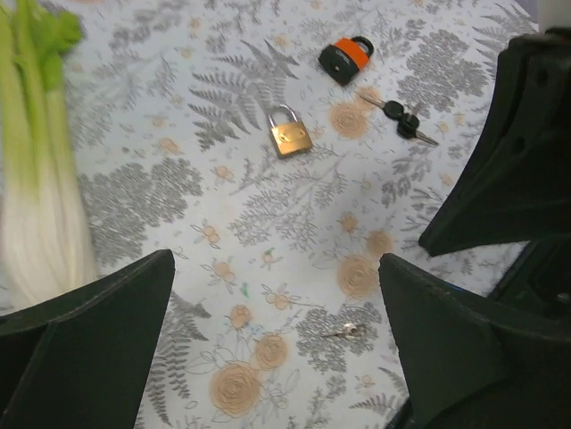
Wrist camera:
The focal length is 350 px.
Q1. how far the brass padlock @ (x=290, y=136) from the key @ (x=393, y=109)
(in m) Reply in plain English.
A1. The Euclidean distance from the brass padlock @ (x=290, y=136) to the key @ (x=393, y=109) measures 0.135 m.

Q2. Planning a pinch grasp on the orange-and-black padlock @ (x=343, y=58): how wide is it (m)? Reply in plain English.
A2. The span of the orange-and-black padlock @ (x=343, y=58) from edge to edge is 0.041 m.

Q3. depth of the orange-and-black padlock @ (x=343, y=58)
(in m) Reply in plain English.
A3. The camera is separated from the orange-and-black padlock @ (x=343, y=58) by 0.378 m.

